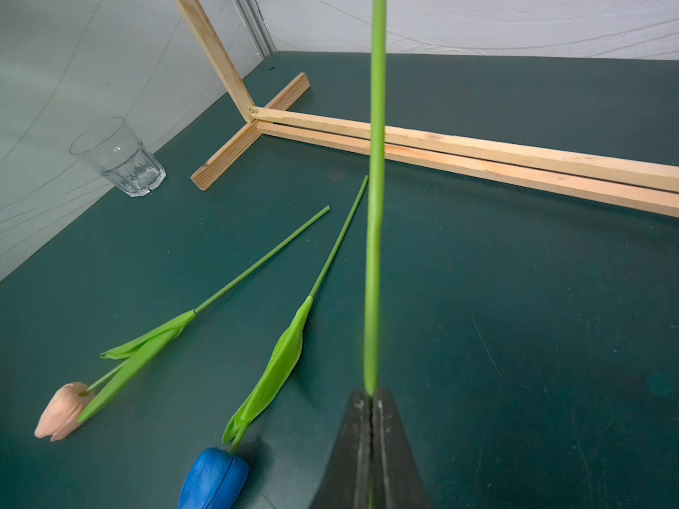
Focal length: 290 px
<question>I'm wondering whether the orange tulip at <65, 407> is less wide than 6.5 cm.
Options: Yes | No</question>
<answer>Yes</answer>
<question>How far away does the orange tulip at <65, 407> sit from the point where this was shot?
Options: 70.1 cm | 49.8 cm | 35.3 cm | 25.1 cm</question>
<answer>25.1 cm</answer>
<question>From where this photo was taken, how far away is the blue tulip at <215, 479>?
Options: 34.4 cm | 18.4 cm</question>
<answer>18.4 cm</answer>
<question>Checking: how far is the orange tulip at <65, 407> from the blue tulip at <215, 479>?
Options: 18.0 cm | 30.8 cm | 52.7 cm | 90.0 cm</question>
<answer>18.0 cm</answer>
